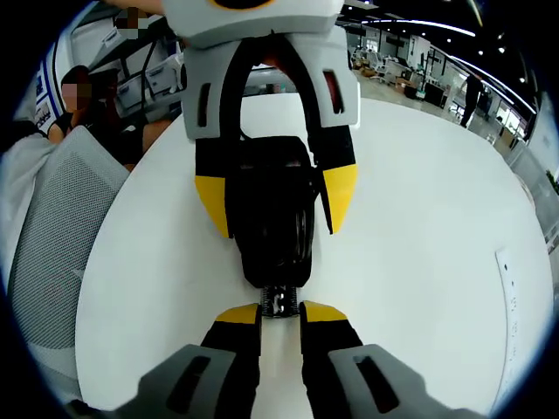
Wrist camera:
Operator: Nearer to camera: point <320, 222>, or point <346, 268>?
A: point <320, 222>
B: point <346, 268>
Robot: B
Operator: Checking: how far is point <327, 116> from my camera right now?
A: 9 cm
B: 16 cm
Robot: A
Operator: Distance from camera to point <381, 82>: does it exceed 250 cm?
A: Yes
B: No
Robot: A
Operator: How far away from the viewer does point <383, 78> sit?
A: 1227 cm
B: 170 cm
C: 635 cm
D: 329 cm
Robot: D
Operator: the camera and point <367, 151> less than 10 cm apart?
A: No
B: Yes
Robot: A
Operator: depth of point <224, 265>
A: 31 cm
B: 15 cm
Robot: B
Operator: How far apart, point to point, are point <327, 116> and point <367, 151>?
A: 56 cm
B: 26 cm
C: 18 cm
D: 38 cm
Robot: C
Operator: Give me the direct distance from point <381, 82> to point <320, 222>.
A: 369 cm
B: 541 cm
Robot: B
